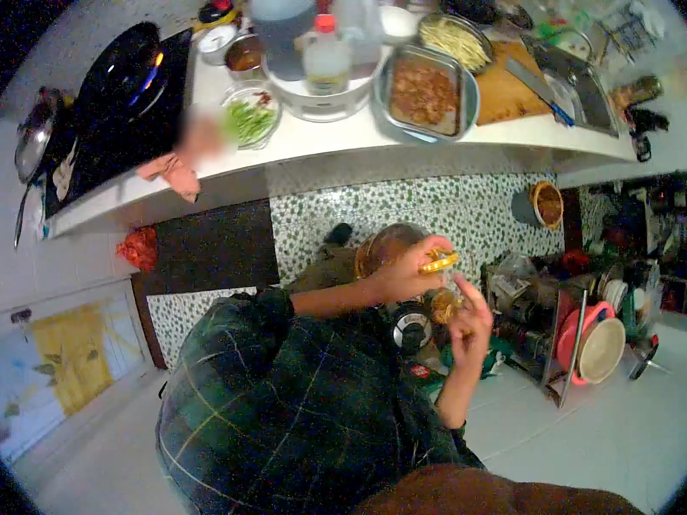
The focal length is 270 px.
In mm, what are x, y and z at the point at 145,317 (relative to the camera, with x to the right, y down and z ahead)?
(-1235, 383, 1279)

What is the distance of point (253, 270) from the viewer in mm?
1436

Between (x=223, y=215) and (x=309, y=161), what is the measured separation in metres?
0.543

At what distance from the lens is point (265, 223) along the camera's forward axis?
1.342m

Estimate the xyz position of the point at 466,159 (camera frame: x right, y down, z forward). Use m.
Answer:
(0.706, -0.562, 1.325)

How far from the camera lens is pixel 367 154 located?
128.1 centimetres

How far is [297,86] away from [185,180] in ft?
1.217

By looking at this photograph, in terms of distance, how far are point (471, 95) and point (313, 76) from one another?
1.208ft

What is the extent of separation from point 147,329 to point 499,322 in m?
2.021

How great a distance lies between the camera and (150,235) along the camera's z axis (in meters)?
1.147

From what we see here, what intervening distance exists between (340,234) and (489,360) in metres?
0.983

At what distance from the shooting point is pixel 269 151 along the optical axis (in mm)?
593

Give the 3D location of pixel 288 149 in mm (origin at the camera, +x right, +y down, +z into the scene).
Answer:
(-135, -261, 598)

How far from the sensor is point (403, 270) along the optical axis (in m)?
0.337

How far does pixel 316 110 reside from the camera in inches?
20.94

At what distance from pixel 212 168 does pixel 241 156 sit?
8.4 centimetres

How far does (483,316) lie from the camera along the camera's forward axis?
36.3 cm

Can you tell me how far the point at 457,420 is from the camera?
37.9cm
